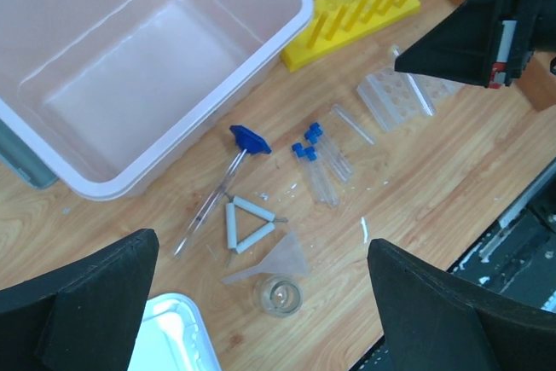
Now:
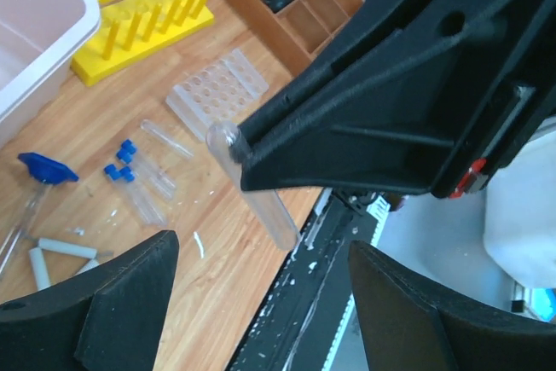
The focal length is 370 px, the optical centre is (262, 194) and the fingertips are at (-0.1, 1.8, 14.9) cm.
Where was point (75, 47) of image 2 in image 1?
[289, 39]
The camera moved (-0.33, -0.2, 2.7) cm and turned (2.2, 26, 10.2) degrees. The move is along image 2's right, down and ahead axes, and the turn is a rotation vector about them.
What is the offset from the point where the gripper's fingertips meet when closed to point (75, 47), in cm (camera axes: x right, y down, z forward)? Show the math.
In image 1: (289, 39)
Lens distortion: small, but there's too little parallax to triangulate reliably
Estimated depth ~ 30.1 cm
Right of the camera ~ -15.4 cm
Down from the camera ~ -12.2 cm
Offset = (right, down, depth) - fingertips = (-15.4, -12.2, 30.1) - (-0.1, 1.8, 14.9) = (-15.3, -14.0, 15.2) cm
Is that point where the fingertips would close? no
